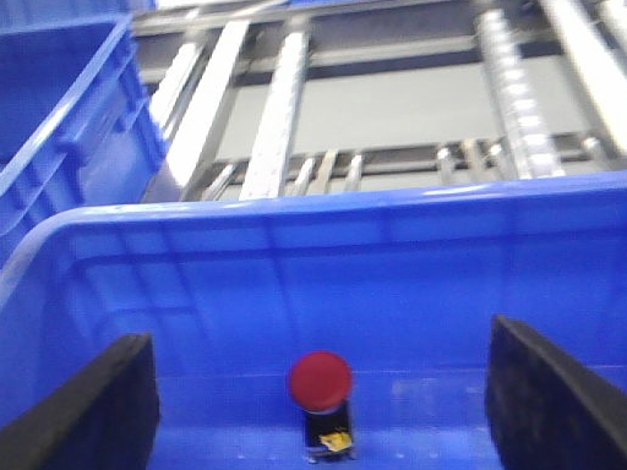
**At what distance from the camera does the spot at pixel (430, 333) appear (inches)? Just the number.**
15.5

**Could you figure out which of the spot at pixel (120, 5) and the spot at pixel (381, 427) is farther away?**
spot at pixel (120, 5)

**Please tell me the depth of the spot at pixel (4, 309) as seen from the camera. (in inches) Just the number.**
12.3

